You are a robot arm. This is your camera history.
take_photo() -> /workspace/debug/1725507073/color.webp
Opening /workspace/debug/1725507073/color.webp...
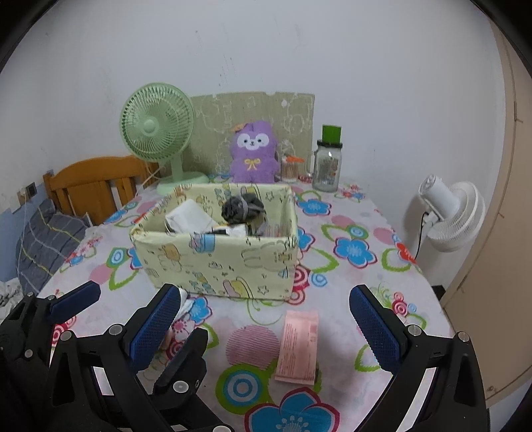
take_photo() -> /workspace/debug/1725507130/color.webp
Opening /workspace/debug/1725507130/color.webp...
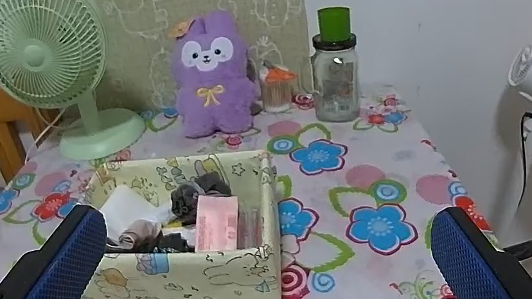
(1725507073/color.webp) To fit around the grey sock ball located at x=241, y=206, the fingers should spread 4 centimeters.
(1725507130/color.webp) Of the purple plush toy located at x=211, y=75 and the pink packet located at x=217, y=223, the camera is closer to the pink packet.
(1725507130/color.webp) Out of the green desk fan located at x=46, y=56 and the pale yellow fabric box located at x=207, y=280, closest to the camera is the pale yellow fabric box.
